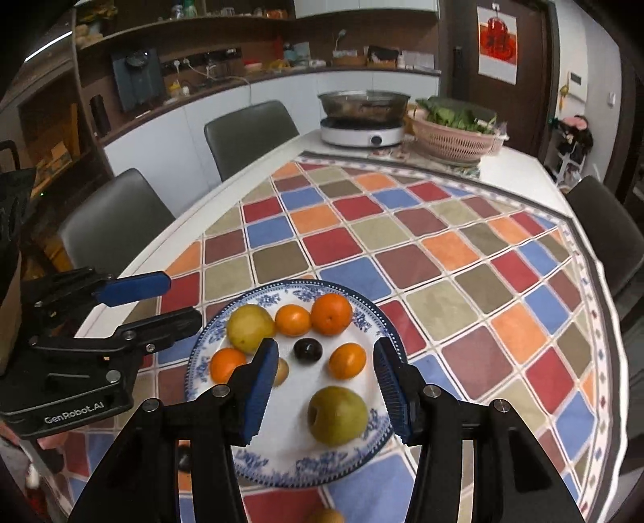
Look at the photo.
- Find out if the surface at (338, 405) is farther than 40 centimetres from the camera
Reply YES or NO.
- NO.
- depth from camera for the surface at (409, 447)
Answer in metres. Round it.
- 0.17 metres.
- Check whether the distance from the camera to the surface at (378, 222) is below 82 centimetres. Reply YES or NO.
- YES.
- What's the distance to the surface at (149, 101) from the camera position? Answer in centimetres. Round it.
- 77 centimetres.
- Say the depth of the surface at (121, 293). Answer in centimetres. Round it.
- 12 centimetres.
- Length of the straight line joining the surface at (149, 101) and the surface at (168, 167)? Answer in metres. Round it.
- 0.51 metres.
